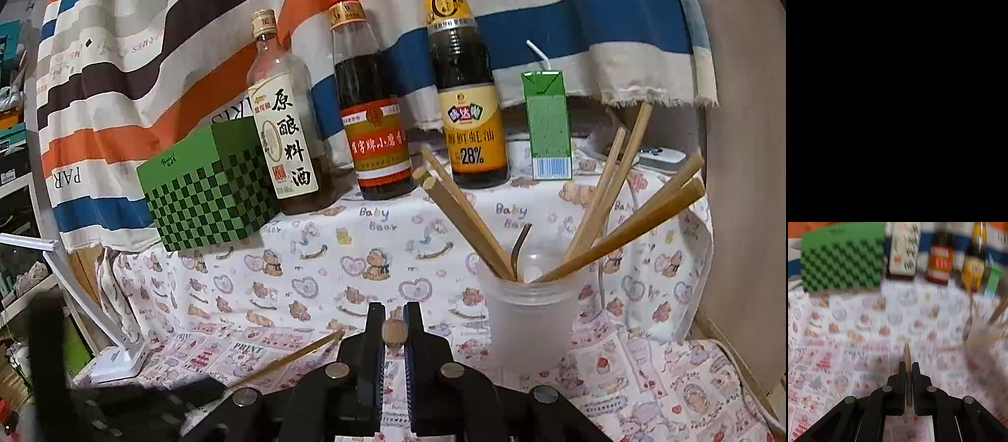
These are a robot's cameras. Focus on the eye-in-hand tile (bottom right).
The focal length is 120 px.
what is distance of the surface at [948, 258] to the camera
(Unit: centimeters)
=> The surface at [948, 258] sits about 23.7 cm away.
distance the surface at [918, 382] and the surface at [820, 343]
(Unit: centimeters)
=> About 29.7 cm, straight-line.
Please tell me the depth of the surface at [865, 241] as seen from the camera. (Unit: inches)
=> 6.4 in, roughly.
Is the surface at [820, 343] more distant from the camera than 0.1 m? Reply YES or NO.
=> YES
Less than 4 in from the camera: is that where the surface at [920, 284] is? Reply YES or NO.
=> NO
